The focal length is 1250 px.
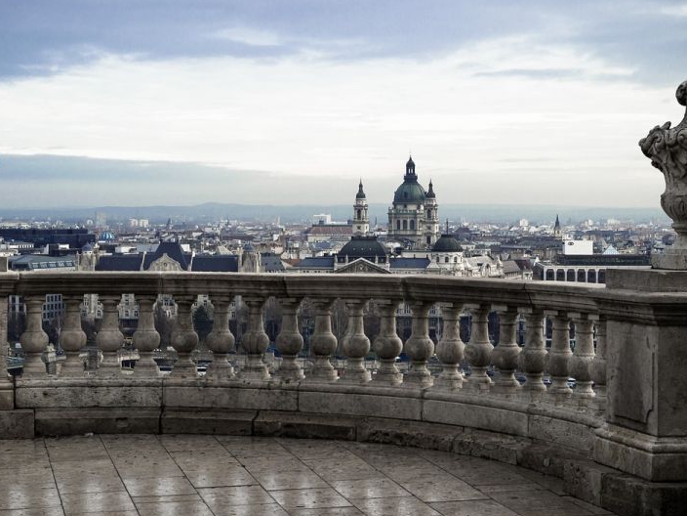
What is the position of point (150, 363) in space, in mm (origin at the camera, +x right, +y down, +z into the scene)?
(-1302, 709, 8424)

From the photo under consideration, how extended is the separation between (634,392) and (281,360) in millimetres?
2945

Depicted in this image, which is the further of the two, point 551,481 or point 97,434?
point 97,434

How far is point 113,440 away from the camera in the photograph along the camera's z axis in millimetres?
7922

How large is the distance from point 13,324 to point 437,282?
297 inches

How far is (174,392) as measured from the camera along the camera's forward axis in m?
8.34

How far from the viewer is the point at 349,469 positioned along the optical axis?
23.1 feet

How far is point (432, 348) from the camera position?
807 cm

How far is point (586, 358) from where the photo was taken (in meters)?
7.12

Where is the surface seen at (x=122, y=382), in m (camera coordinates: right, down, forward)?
(-1.47, 0.83, 8.29)

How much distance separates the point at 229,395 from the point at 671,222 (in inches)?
129

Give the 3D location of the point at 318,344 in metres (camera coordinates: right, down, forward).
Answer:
(-0.16, 0.57, 8.26)

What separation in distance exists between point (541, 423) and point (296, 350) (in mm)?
1839

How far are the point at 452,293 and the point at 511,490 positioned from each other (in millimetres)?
1536

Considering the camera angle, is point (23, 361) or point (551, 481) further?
point (23, 361)

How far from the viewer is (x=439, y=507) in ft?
20.3

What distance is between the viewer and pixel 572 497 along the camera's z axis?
6.41 metres

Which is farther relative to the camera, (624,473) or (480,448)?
(480,448)

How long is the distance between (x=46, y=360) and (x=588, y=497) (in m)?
4.09

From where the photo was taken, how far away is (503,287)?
746 centimetres

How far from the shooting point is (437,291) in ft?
25.7
